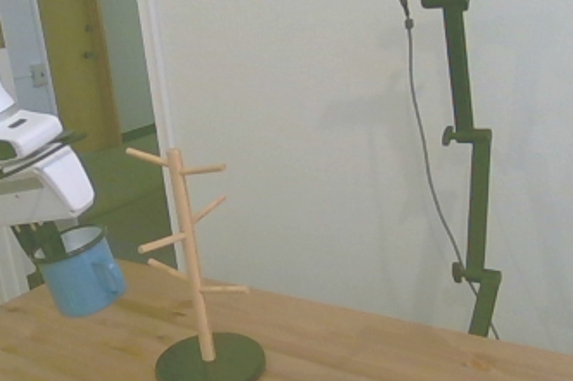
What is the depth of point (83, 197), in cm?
71.7
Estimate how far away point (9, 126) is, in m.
0.712
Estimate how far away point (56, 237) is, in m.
0.786
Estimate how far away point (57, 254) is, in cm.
79.0
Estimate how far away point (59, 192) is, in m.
0.701
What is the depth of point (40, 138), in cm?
69.6
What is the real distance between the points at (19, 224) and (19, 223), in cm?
0.3
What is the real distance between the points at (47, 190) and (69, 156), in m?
0.043
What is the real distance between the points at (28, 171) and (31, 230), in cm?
8.9
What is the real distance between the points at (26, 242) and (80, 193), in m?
0.120
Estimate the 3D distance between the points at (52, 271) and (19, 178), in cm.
12.5
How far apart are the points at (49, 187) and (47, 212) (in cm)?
3.6
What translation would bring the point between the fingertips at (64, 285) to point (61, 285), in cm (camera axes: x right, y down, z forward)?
-0.1, -0.2, -1.6
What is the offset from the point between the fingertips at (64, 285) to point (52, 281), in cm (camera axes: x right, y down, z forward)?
-1.2, -0.6, -1.1
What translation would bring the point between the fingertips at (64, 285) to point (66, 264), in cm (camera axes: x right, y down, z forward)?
0.4, -2.6, -1.0
